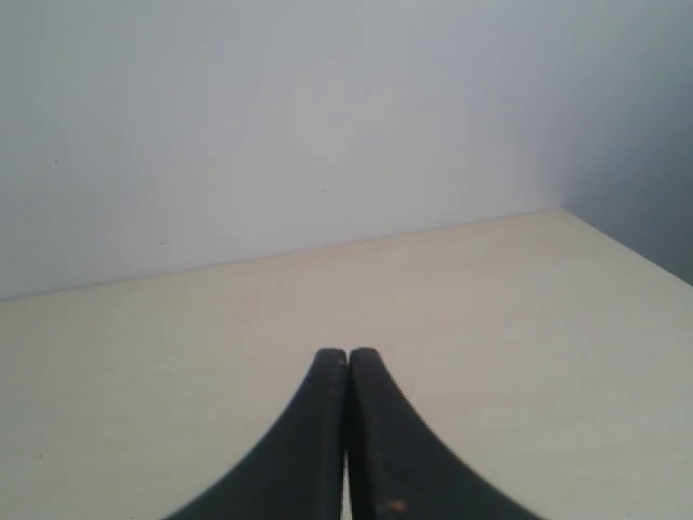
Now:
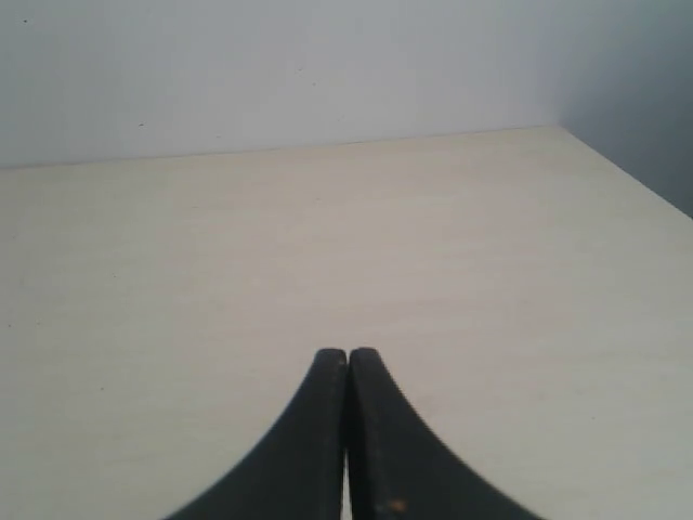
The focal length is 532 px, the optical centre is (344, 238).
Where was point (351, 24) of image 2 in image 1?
[355, 137]
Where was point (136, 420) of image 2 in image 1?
out of view
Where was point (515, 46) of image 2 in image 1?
[512, 141]
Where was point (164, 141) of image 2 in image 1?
[188, 256]
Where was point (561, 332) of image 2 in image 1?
[591, 426]
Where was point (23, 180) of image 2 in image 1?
[57, 306]
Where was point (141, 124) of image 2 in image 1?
[166, 242]
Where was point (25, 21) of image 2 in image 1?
[60, 161]
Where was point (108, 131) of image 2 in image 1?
[136, 252]
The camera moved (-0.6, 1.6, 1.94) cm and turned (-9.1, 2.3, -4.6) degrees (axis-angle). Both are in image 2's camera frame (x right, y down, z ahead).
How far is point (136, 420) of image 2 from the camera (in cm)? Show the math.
Match in image 1: out of view, so can't triangulate
Depth ~ 32.5 cm
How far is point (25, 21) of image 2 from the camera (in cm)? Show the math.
Match in image 1: (60, 161)
Lens distortion: small
With the camera's turn undone = (60, 161) rotated by (9.1, -2.3, 4.6) degrees = (31, 44)
Shift in y = 44 - 21 = 23 px
Pixels from centre = 44 - 238 = -194 px
Depth = (focal length * move down - pixels from centre * move ahead) / shift = (532 * 1.6 - (-194) * 1.94) / 23 = (851.2 - (-376.36)) / 23 = 1227.56 / 23 = 53.4 cm
